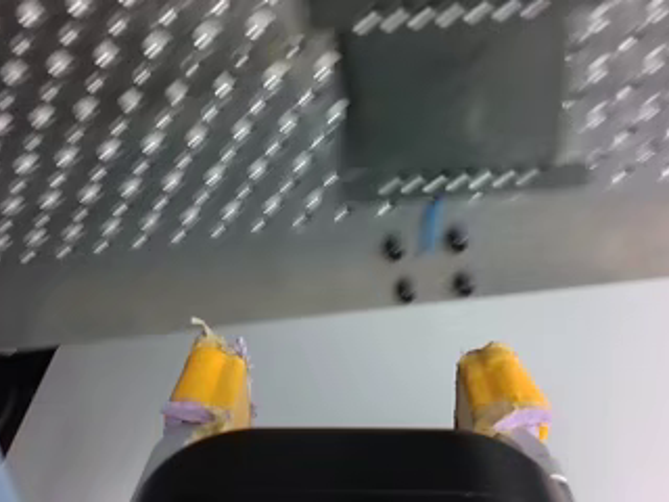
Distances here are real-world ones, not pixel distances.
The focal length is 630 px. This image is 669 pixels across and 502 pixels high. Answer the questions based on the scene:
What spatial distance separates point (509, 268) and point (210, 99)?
0.521 ft

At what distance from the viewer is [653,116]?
0.809 ft

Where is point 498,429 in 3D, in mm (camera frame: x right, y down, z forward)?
(30, 32, 112)

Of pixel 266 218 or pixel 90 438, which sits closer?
pixel 266 218

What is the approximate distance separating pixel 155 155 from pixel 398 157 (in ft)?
0.339

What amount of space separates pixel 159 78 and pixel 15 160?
0.266 feet

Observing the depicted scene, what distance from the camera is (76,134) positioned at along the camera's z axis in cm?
26.7

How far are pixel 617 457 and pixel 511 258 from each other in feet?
1.255

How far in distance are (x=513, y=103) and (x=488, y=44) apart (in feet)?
0.088

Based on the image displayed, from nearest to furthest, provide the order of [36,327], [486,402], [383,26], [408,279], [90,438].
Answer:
[486,402]
[383,26]
[408,279]
[36,327]
[90,438]

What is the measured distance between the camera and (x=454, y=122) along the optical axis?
0.253 metres

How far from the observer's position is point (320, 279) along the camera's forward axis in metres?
0.316

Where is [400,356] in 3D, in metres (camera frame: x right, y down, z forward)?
(0.065, 0.104, 0.616)

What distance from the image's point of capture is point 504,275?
30.7cm

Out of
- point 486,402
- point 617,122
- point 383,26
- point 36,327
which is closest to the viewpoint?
point 486,402

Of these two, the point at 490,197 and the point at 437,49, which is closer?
the point at 437,49

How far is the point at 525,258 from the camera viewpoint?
0.298 metres

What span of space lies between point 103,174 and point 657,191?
240 mm

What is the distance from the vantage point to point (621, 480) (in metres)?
0.579

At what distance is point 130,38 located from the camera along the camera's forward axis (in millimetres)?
238

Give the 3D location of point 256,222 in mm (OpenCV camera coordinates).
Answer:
(-36, -13, 294)

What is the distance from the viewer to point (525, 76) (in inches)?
9.40

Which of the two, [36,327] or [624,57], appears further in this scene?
[36,327]
